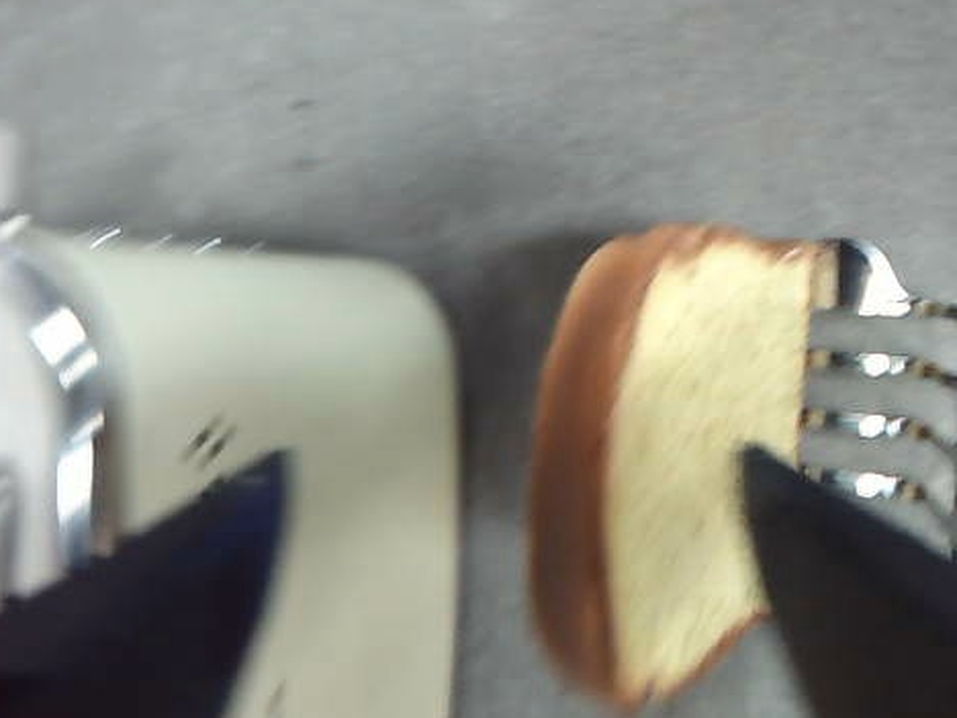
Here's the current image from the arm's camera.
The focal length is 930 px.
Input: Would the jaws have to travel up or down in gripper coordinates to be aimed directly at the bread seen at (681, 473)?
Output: Down.
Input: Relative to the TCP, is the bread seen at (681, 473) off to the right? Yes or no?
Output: Yes.
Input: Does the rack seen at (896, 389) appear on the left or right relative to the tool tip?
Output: Right.
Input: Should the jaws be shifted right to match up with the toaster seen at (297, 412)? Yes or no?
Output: No.
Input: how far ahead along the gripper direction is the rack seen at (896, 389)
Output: 149 mm.
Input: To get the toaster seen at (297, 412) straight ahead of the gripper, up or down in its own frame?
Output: Down.
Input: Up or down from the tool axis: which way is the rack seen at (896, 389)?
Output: Down.
